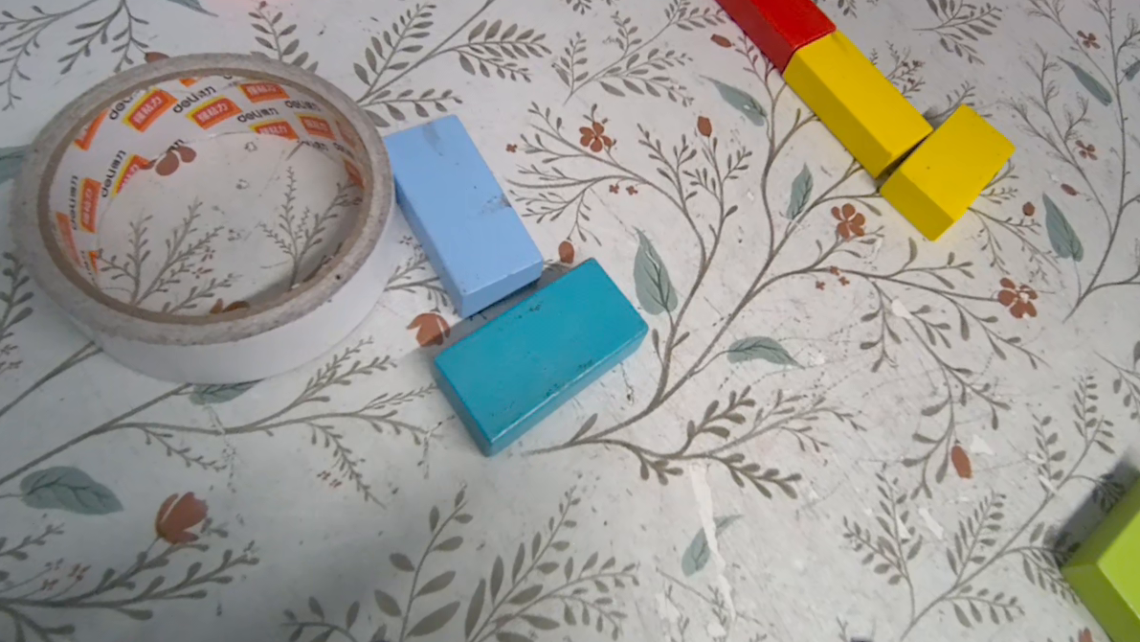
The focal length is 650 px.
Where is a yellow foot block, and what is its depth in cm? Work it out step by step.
Pixel: (948, 170)
Endpoints: (921, 145), (977, 197)
Size in pixels = sqrt((977 - 921)**2 + (197 - 145)**2) = 76 px
Real size ~ 3.0 cm
Distance = focal length * real size / size in pixels = 650 * 3.0 / 76 = 25.7 cm
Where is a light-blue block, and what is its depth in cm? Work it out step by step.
Pixel: (460, 215)
Endpoints: (414, 127), (507, 297)
Size in pixels = sqrt((507 - 414)**2 + (297 - 127)**2) = 194 px
Real size ~ 6.2 cm
Distance = focal length * real size / size in pixels = 650 * 6.2 / 194 = 20.8 cm
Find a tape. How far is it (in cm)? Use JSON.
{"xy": [196, 215], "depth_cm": 19.9}
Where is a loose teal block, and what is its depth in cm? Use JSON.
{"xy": [540, 354], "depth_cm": 18.9}
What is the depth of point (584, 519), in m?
0.186
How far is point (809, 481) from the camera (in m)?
0.207
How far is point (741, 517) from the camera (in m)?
0.196
